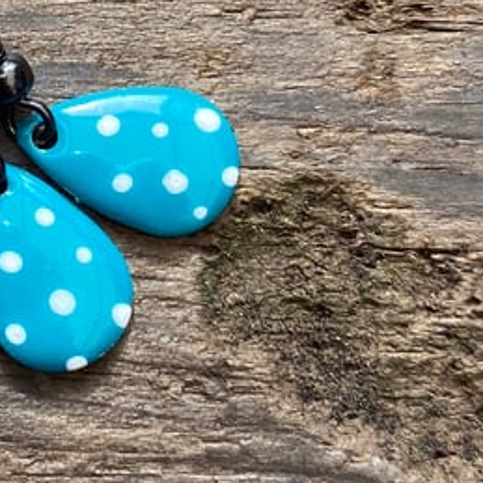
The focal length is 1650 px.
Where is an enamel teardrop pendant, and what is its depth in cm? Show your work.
Pixel: (142, 157)
Edge pixels: (17, 131), (237, 176)
Apparent size = sqrt((237 - 17)^2 + (176 - 131)^2) = 225 px
Physical size: about 1.6 cm
Distance = focal length * physical size / apparent size = 1650 * 1.6 / 225 = 11.7 cm
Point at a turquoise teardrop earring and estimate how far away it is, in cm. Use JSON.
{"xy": [8, 206], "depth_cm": 11.8}
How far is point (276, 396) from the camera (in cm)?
11.4
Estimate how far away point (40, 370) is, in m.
0.12
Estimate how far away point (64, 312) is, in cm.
11.5
